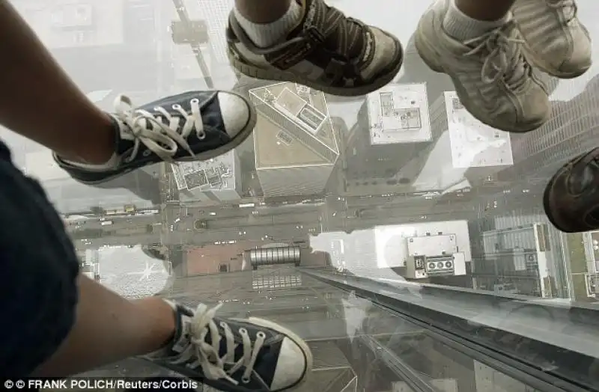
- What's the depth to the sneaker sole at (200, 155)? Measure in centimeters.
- around 76.6 centimeters
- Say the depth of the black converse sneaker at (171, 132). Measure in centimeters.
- around 71.6 centimeters
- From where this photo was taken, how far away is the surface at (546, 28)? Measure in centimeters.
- around 75.0 centimeters
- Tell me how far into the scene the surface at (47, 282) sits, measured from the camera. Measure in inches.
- around 16.0 inches
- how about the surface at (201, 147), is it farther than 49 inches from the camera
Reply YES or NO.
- NO
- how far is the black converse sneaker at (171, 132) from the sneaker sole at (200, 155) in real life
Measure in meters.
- around 0.061 meters
